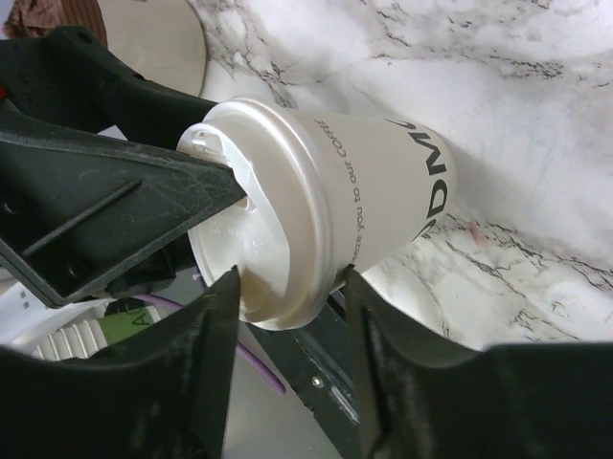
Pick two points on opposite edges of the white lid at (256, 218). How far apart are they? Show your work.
True size ≈ 8.2 cm
Edge pixels: (227, 102), (284, 328)
Size in the image = sqrt((284 - 227)^2 + (328 - 102)^2) = 233 px
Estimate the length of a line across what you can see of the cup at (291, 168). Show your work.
True size ≈ 7.8 cm
Edge pixels: (237, 98), (368, 267)
Size in the image = sqrt((368 - 237)^2 + (267 - 98)^2) = 214 px
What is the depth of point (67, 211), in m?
0.135
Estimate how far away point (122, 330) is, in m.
0.634
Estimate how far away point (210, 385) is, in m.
0.100
